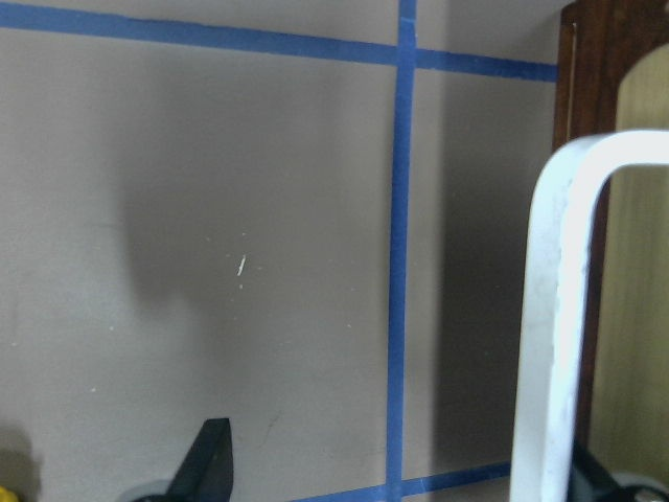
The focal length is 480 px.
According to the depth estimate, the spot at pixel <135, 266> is 0.222 m from the camera.
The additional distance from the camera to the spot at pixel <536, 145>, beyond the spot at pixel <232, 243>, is 0.046 m.
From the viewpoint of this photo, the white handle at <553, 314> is 0.138 m away.
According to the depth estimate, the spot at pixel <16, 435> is 0.215 m from the camera.
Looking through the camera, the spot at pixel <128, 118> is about 0.213 m away.
